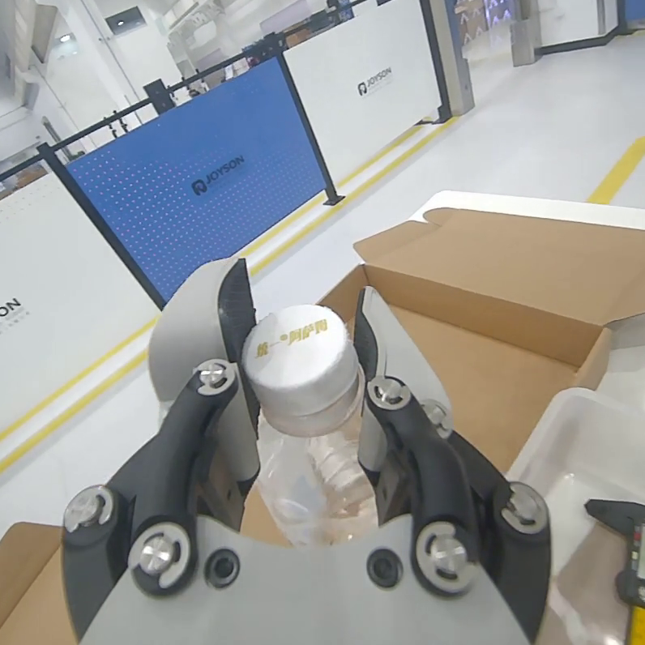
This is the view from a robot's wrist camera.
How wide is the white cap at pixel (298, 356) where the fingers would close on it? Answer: 31 mm
